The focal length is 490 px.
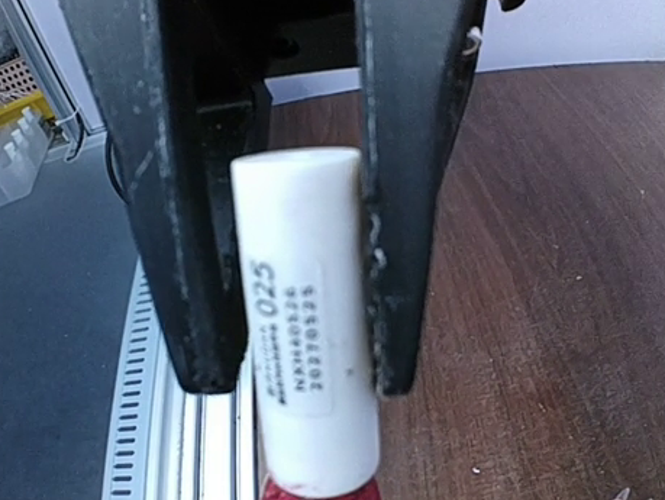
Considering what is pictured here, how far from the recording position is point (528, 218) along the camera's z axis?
0.451 meters

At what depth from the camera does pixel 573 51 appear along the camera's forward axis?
0.661m

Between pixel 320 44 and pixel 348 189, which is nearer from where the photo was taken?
pixel 348 189

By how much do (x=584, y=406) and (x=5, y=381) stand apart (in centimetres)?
52.9

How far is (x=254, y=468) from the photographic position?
0.330 metres

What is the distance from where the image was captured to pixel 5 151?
60.1 cm

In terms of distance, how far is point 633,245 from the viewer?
408 mm

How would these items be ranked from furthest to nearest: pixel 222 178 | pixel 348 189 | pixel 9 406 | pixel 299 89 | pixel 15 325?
pixel 299 89 → pixel 15 325 → pixel 9 406 → pixel 222 178 → pixel 348 189

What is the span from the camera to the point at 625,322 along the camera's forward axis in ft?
1.181

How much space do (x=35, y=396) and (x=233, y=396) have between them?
208mm

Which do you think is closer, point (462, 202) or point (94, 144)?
point (462, 202)

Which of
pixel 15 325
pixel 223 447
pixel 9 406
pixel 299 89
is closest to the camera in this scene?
pixel 223 447

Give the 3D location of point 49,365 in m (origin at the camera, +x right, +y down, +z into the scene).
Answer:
(-0.275, 0.110, 0.416)

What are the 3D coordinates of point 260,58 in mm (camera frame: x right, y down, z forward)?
(-16, -43, 104)

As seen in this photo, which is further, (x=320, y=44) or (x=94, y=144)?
(x=94, y=144)

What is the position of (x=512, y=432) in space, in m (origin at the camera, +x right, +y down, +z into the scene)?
(0.130, 0.128, 0.319)

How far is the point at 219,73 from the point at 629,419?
363mm

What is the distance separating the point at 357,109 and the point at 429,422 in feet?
1.364

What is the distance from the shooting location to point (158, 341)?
418mm

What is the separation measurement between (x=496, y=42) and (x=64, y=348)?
2.202 ft

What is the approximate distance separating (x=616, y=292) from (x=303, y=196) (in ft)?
1.366

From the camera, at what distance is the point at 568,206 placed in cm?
45.3

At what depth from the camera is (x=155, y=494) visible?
0.322 meters
